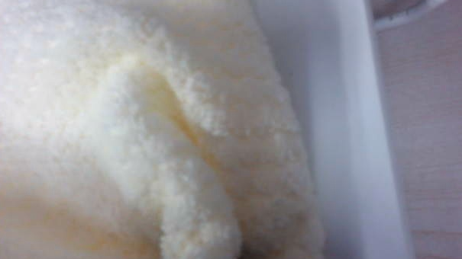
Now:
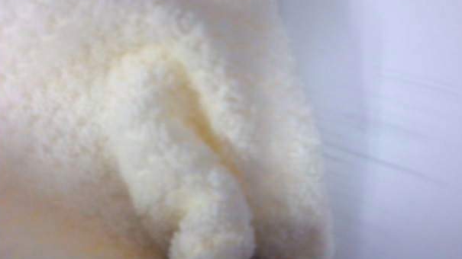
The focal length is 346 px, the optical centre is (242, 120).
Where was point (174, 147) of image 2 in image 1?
moved
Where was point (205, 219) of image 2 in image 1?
moved
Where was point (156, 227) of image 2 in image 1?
moved
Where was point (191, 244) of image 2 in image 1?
moved
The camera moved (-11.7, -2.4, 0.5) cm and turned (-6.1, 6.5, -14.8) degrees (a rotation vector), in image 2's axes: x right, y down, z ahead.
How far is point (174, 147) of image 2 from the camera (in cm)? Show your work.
Same point in image 1: it moved, so can't triangulate
Depth ~ 10.3 cm
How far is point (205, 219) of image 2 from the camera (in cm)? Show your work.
Same point in image 1: it moved, so can't triangulate
Depth ~ 9.4 cm
